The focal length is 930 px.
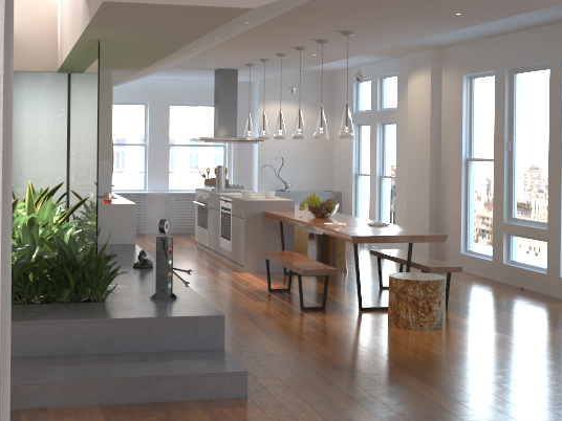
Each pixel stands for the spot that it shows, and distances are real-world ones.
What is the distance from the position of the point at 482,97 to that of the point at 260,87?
5002 millimetres

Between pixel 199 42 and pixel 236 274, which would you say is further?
pixel 236 274

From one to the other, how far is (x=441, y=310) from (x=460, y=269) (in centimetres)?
102

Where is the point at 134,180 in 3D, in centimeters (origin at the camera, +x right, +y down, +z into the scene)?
(-242, -49, 1527)

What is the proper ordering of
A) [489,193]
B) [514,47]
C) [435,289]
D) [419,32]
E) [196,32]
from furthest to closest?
[489,193] → [514,47] → [419,32] → [435,289] → [196,32]

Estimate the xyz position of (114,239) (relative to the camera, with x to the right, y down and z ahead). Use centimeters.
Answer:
(-181, 31, 1008)

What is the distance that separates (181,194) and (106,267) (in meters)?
8.80

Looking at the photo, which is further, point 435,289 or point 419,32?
point 419,32

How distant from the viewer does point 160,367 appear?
18.0 ft

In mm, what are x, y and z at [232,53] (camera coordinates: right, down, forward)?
(-565, -1818, 10684)

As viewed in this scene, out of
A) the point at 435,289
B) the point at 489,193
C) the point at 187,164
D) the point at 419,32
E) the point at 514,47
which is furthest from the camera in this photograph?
the point at 187,164

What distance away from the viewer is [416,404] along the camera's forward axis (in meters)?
5.40

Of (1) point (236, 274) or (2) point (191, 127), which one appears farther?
(2) point (191, 127)

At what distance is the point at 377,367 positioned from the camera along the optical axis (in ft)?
20.6

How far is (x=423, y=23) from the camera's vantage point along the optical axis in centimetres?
795

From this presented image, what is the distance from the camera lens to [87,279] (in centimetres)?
632

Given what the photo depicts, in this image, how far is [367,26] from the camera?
26.8 ft

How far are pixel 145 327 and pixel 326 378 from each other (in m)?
1.18

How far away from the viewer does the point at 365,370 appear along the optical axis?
6.19m

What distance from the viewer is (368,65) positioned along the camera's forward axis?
14010mm

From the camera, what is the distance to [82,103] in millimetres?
8549

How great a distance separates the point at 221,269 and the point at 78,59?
3.35 metres

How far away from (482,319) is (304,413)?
332 centimetres
